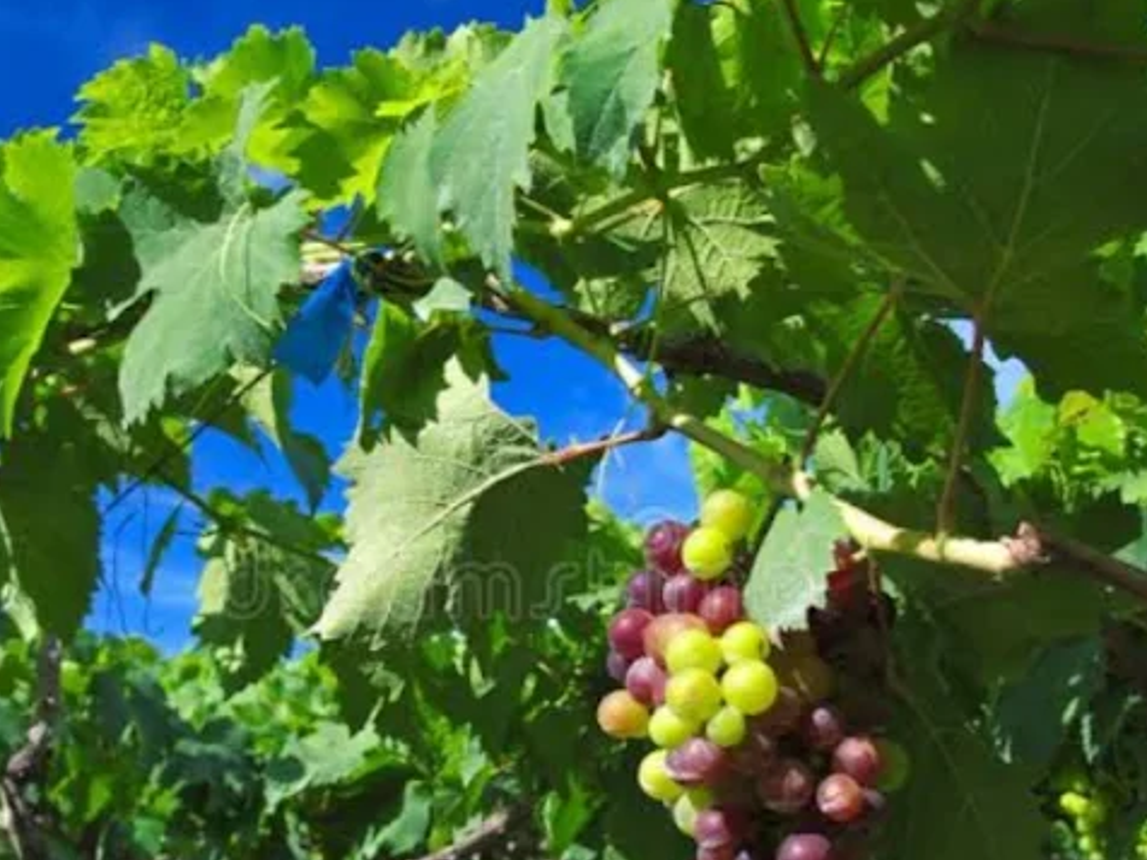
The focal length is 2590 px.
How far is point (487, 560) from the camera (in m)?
1.223
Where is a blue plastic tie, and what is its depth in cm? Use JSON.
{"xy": [319, 328], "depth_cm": 119.8}
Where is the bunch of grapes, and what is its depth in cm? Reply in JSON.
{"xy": [757, 743], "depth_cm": 110.3}
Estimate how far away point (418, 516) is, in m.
1.205
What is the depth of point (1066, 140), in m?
0.978
